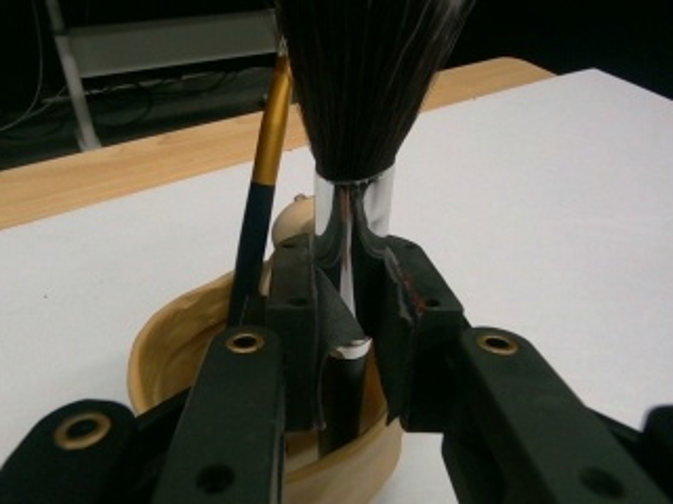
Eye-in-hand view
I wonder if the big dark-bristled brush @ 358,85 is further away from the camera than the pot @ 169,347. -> no
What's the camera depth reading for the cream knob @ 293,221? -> 11.2 cm
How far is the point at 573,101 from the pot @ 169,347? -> 46.2 cm
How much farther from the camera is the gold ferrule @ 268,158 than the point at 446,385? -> 4.0 cm
